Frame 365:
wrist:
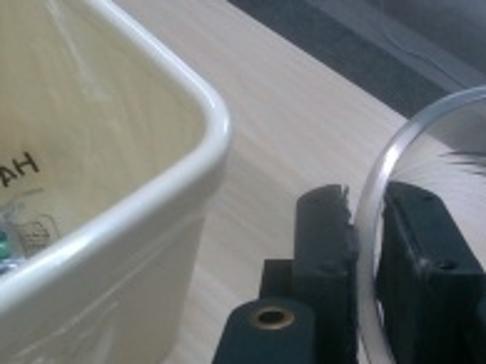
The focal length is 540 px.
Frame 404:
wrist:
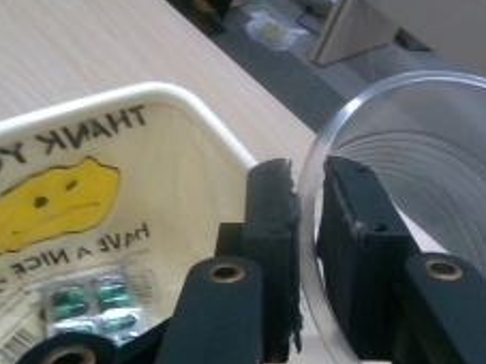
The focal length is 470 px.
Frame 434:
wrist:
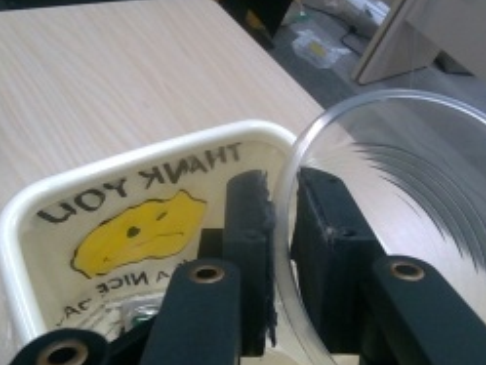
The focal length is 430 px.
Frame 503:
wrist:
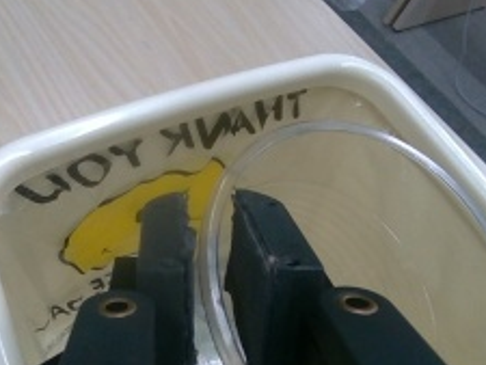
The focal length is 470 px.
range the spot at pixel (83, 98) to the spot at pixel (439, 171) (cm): 24.0
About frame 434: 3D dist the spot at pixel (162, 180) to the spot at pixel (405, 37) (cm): 171.0
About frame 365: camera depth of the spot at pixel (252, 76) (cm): 43.0
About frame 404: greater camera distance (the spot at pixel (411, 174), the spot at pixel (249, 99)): spot at pixel (249, 99)
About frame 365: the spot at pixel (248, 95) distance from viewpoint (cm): 41.4
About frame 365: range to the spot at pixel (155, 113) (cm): 20.9
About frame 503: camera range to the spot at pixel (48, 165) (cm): 12.9
